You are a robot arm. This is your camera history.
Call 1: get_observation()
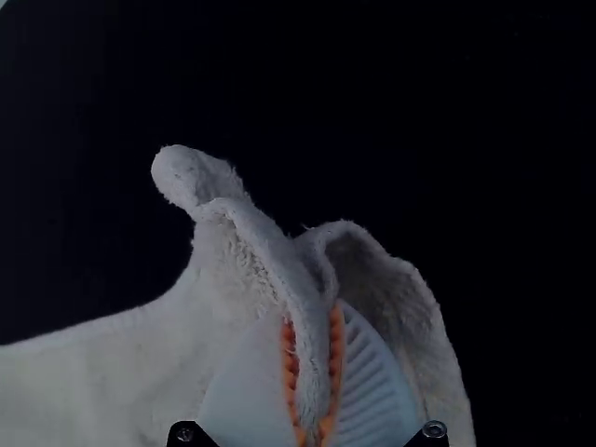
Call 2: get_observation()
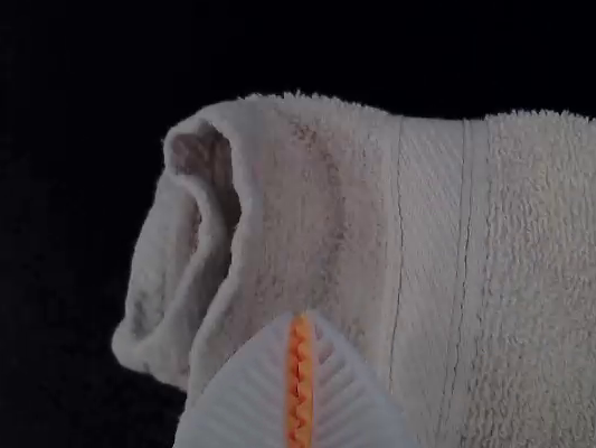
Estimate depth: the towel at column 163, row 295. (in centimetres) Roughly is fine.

It's roughly 18 cm from the lens.

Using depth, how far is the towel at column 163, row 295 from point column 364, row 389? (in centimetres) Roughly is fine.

Roughly 8 cm in a straight line.

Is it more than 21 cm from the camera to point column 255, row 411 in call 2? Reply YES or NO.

NO

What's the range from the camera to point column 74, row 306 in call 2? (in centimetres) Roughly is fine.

24 cm.

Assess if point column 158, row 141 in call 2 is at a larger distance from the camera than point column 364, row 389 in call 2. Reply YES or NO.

YES

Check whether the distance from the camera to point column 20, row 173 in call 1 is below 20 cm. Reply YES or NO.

NO

